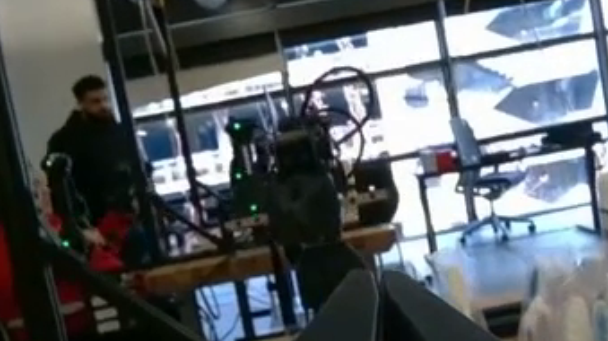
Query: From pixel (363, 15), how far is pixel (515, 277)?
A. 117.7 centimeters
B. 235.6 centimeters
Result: B.
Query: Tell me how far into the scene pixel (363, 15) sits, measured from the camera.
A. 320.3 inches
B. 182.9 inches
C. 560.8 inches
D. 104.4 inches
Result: B.
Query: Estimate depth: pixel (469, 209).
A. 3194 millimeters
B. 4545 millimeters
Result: B.
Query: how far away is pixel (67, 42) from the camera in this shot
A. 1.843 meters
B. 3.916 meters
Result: B.
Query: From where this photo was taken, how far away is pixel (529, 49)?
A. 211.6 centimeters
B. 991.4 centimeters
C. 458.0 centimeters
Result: C.
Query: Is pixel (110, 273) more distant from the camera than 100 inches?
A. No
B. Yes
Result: A.
